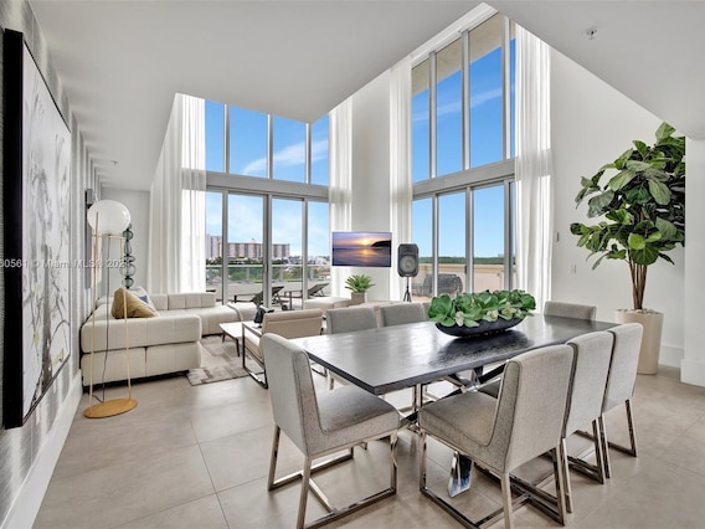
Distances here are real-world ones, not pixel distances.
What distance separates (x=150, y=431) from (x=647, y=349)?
4602 mm

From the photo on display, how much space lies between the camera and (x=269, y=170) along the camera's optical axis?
778 cm

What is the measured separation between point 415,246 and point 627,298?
10.2 feet

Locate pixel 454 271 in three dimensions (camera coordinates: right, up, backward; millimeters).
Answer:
(1875, -122, -6517)

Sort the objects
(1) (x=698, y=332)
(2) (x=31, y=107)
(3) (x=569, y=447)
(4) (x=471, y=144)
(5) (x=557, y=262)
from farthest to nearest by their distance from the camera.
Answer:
(4) (x=471, y=144), (5) (x=557, y=262), (1) (x=698, y=332), (3) (x=569, y=447), (2) (x=31, y=107)

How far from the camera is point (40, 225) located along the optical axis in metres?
1.82

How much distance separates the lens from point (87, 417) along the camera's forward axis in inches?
117

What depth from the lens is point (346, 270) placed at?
26.7 ft

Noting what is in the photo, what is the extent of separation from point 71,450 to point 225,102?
267 centimetres

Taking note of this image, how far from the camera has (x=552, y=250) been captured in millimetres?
4738

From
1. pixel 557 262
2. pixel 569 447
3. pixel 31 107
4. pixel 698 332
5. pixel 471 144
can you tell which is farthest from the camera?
pixel 471 144

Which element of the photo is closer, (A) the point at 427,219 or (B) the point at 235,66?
(B) the point at 235,66

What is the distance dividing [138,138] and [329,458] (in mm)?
3542

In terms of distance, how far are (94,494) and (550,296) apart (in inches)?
194

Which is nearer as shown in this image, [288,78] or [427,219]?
[288,78]

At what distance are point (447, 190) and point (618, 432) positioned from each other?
4786mm

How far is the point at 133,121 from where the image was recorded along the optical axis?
3.32 m

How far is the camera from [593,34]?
75.9 inches

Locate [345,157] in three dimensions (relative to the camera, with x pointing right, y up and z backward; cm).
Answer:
(-13, 248, -838)

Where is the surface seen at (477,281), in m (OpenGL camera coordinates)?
(2.13, -0.28, -6.06)

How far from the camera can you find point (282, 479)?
2048 millimetres

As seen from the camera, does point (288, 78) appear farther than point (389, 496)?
Yes

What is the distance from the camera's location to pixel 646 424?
261cm
